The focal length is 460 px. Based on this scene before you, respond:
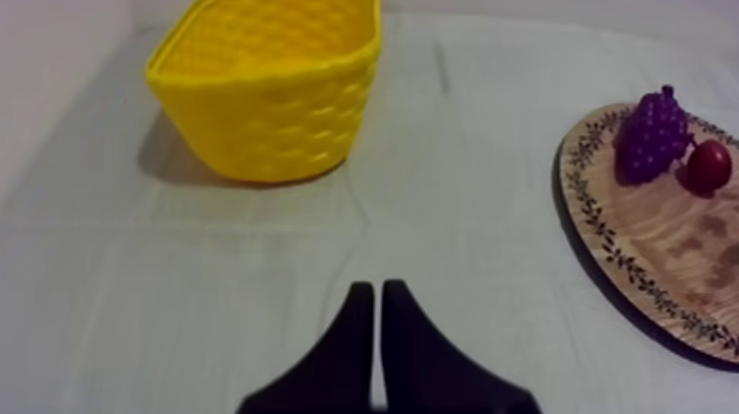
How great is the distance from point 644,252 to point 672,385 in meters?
0.117

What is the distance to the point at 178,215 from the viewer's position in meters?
0.367

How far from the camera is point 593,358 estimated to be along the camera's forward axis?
0.272 m

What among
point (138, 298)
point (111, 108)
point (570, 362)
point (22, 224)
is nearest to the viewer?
point (570, 362)

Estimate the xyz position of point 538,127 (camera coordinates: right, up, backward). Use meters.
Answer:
(0.175, 0.083, -0.444)

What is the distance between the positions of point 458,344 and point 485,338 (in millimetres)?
20

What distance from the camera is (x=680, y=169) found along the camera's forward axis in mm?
393

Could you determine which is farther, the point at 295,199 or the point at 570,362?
the point at 295,199

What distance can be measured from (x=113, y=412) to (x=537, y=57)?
59.6cm

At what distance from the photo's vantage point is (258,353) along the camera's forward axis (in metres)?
0.282

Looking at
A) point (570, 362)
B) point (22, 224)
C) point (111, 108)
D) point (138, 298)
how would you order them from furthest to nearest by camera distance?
point (111, 108) → point (22, 224) → point (138, 298) → point (570, 362)

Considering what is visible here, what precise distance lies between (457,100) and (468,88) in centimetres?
3.0

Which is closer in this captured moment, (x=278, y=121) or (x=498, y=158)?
(x=278, y=121)

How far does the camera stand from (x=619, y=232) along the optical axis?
1.107 ft

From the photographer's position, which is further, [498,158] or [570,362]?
[498,158]

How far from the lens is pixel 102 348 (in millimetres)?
278

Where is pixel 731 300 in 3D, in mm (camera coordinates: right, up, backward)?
(305, -77, -287)

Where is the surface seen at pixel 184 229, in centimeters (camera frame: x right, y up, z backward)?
(-15.4, -1.9, -35.5)

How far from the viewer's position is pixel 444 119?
0.454m

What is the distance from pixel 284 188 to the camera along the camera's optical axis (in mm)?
387

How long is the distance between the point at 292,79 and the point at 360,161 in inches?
5.03

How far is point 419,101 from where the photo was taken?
18.67 inches

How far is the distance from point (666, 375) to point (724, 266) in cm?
13.9
